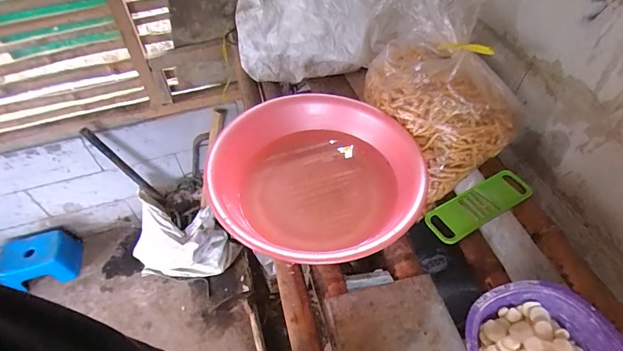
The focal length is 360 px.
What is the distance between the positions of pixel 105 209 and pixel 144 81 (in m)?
0.66

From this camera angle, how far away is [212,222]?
1576mm

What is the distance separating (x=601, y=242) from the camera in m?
0.77

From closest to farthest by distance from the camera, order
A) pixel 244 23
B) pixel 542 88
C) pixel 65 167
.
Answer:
pixel 542 88
pixel 244 23
pixel 65 167

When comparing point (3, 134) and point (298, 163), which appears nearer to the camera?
point (298, 163)

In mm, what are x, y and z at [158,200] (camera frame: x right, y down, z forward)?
(-630, 105, 1504)

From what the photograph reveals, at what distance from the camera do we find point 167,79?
4.629 ft

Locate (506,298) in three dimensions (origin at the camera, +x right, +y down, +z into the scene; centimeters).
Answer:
(32.9, 20.6, 61.3)

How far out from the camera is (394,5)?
883 millimetres

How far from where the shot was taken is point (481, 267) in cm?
71.1

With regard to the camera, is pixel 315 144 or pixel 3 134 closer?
pixel 315 144

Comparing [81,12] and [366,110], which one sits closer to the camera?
[366,110]

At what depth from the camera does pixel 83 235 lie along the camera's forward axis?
170.3cm

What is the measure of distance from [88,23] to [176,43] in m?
0.31

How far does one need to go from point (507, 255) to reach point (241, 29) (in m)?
0.99

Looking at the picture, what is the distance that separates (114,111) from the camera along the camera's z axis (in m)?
1.40

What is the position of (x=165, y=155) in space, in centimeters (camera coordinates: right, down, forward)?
(-61.9, -8.6, 154.6)

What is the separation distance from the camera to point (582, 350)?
0.57m

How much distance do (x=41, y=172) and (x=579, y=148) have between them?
5.727 feet

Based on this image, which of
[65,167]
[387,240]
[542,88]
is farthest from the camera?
[65,167]

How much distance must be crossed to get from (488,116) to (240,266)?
3.981 feet

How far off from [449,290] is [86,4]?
5.100ft

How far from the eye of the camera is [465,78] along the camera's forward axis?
807 mm
